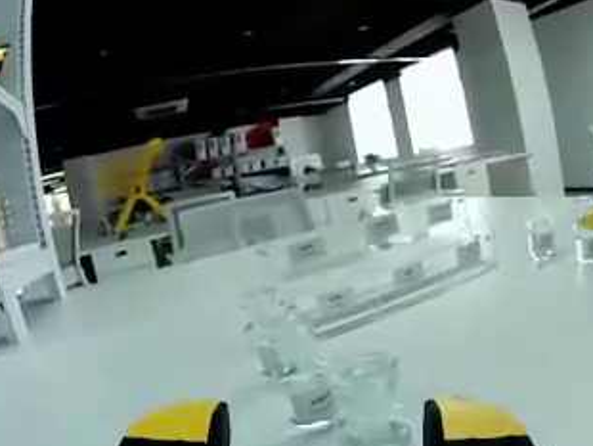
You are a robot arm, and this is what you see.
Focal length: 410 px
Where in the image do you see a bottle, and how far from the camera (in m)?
<375, 429>, 0.199 m
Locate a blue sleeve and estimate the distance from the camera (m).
The camera can't see the blue sleeve from here.
